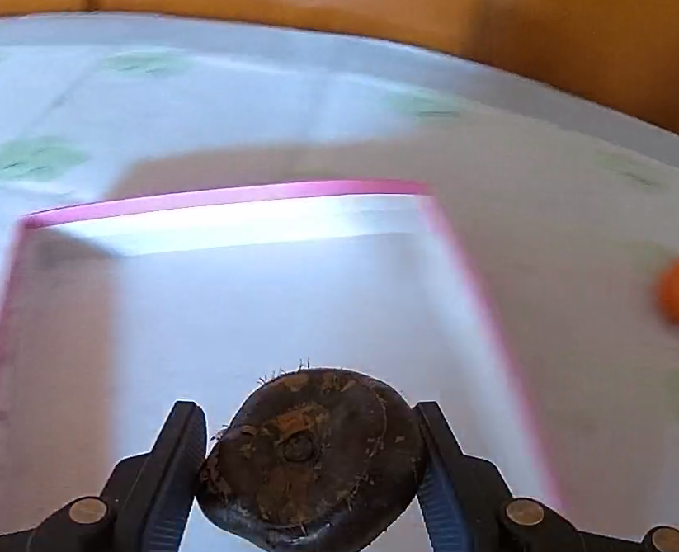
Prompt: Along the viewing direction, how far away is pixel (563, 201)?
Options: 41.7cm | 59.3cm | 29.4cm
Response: 29.4cm

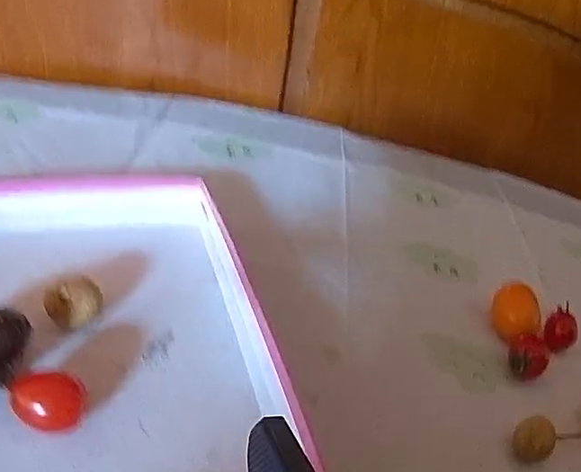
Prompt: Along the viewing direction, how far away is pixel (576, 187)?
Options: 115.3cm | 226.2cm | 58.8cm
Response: 58.8cm

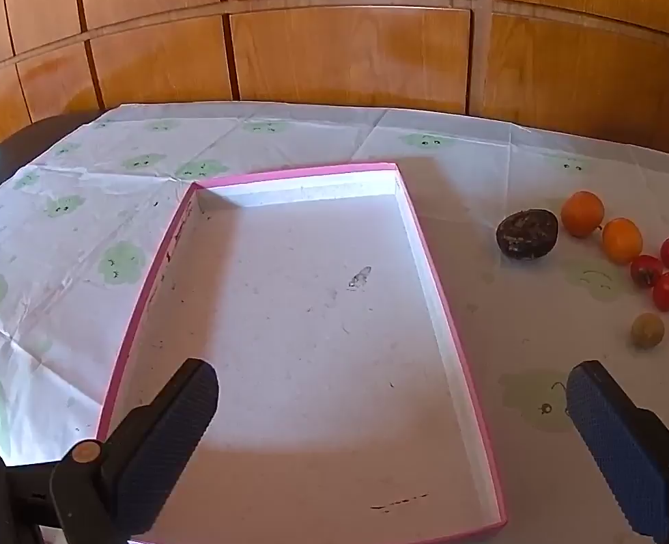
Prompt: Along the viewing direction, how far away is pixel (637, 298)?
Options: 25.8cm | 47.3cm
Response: 25.8cm

